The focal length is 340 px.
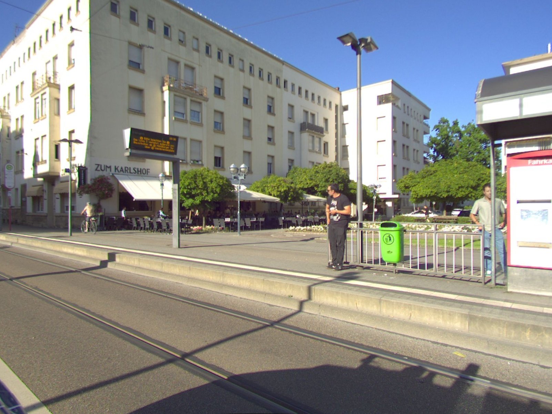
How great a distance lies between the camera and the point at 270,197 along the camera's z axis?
28.0 m

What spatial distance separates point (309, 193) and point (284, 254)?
28977mm

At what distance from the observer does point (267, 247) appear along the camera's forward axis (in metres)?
12.2

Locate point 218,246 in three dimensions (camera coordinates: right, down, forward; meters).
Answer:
(-2.04, 1.37, 12.20)

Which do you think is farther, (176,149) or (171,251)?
(176,149)

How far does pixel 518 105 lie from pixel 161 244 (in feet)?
36.7

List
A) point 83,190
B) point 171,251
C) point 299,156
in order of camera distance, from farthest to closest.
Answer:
point 299,156, point 83,190, point 171,251

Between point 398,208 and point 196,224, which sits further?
point 398,208

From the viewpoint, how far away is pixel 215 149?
3263 centimetres

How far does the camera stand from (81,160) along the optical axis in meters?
24.1

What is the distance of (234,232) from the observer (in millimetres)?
23637

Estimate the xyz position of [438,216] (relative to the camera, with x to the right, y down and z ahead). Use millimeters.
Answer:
(14925, 851, 32469)

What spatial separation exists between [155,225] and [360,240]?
16.4m

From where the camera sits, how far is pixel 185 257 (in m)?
8.54

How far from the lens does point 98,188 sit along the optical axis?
2273 centimetres

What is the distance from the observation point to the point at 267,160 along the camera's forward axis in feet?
126

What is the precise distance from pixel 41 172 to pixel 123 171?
787cm

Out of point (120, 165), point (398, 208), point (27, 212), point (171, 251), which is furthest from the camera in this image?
point (398, 208)

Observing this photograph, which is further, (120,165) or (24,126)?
(24,126)

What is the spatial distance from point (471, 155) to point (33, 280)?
241 ft

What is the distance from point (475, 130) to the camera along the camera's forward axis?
7154cm

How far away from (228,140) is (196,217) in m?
10.5

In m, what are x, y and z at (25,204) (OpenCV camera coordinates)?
(-24.97, -0.25, 33.09)
